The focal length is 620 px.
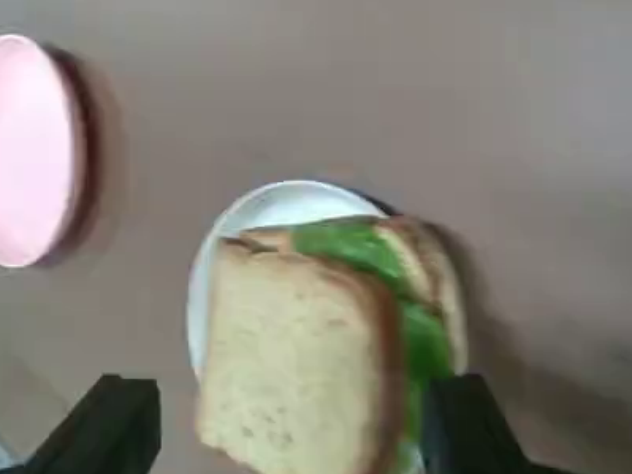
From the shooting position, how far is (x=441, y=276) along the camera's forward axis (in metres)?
0.282

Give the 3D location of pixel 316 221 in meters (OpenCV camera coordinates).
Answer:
(0.000, -0.009, 0.329)

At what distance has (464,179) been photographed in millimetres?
308

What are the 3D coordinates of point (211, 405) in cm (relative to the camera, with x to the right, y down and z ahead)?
(-5.6, 8.9, 33.5)

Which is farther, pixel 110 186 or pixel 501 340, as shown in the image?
pixel 110 186

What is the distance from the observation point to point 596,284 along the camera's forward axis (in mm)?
274

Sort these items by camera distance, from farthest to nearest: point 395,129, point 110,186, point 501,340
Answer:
point 110,186 > point 395,129 > point 501,340

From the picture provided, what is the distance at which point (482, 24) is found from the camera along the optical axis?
0.294m

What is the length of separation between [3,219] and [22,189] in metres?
0.038

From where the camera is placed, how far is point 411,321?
270 mm

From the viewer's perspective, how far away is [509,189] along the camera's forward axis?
29.4cm

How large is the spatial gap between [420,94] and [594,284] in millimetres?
127

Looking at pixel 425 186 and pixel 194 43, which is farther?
pixel 194 43

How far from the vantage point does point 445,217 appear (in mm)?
316

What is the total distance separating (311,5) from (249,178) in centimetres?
11.5

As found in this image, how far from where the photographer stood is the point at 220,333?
12.88 inches

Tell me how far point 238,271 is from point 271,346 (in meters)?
0.046

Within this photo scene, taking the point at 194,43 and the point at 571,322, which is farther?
the point at 194,43

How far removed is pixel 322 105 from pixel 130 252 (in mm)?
210

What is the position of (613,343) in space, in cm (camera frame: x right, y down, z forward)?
(13.3, 4.7, 27.2)

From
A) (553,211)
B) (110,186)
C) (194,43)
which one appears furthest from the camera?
(110,186)

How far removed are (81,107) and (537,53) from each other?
1.221 feet

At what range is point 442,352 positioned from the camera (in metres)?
0.265
